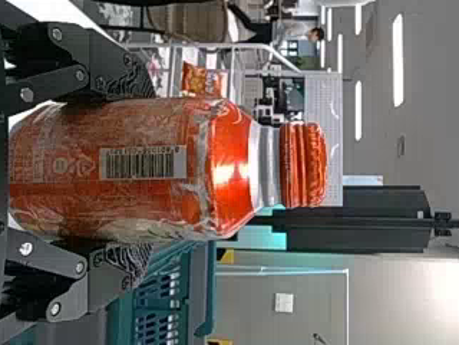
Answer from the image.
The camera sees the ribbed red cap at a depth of 13.7cm.
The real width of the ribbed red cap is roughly 2.1cm.
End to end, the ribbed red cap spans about 3.8cm.
